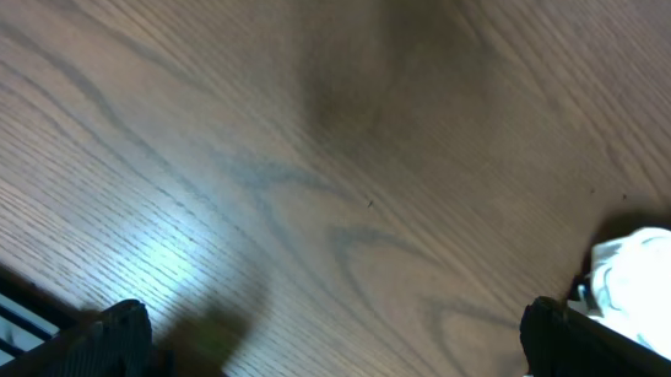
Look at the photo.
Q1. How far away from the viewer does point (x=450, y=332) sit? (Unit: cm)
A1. The depth is 37.2 cm.

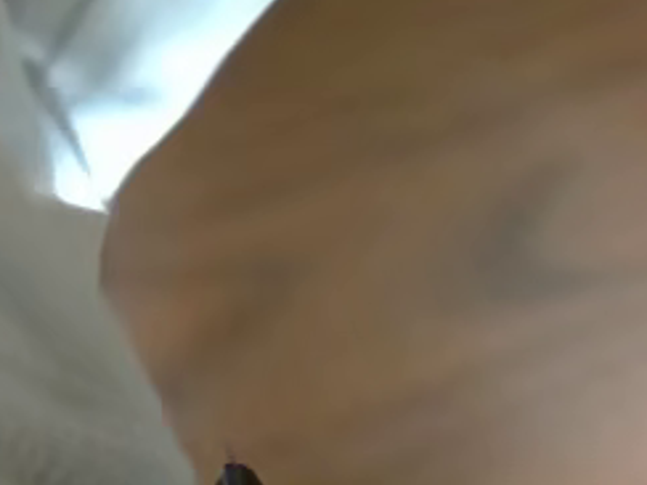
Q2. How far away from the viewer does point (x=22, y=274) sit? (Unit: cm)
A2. The depth is 12.0 cm.

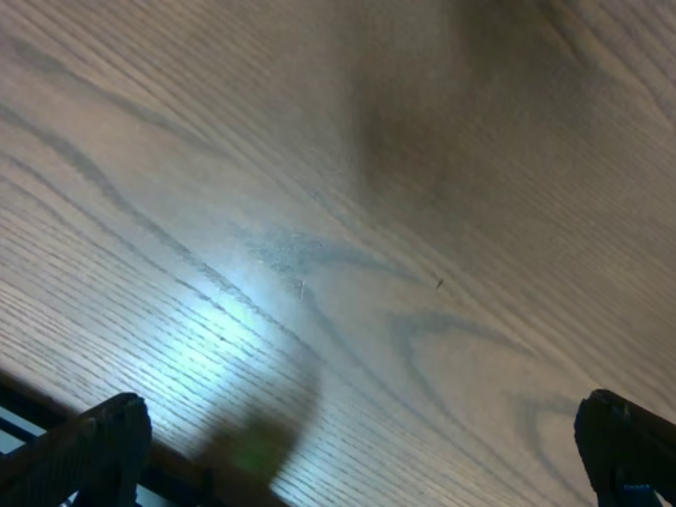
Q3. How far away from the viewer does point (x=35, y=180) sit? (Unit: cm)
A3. The depth is 30.4 cm.

